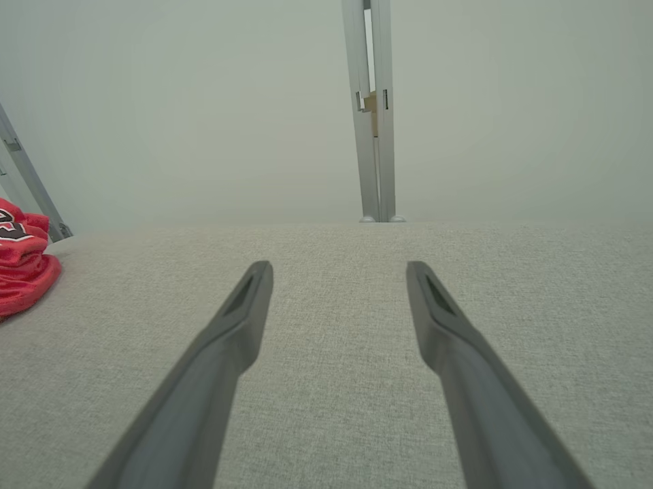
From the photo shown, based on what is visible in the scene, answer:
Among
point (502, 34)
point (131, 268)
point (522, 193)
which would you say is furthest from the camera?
point (522, 193)

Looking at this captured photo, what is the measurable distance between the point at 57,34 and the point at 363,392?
0.983m

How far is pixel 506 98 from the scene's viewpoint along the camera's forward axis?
1.885 ft

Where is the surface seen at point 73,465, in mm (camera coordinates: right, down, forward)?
(-162, 142, 207)

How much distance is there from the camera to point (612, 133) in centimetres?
55.7

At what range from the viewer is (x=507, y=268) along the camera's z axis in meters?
0.315

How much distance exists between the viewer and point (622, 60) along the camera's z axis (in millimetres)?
504

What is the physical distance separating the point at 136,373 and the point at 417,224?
340 mm

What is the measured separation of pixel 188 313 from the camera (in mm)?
316

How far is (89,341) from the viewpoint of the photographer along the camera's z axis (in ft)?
0.991

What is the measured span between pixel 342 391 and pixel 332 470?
0.048m

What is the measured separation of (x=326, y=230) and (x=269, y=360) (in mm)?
225

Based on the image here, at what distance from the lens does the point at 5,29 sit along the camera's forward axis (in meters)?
0.738

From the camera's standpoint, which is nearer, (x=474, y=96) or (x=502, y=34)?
(x=502, y=34)

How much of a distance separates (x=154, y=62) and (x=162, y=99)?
0.243 feet

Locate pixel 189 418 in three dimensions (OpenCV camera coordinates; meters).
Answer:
(-0.025, 0.032, 0.061)

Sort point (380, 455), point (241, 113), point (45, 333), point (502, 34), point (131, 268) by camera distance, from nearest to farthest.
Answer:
point (380, 455)
point (45, 333)
point (131, 268)
point (502, 34)
point (241, 113)

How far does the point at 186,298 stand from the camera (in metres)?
0.337

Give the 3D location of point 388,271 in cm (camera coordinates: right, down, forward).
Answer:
(6.1, 2.7, 33.1)

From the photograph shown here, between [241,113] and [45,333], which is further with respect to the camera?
[241,113]

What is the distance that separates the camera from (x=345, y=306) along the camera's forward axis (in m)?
0.294

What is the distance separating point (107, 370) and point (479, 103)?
655 millimetres

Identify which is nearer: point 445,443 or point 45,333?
point 445,443
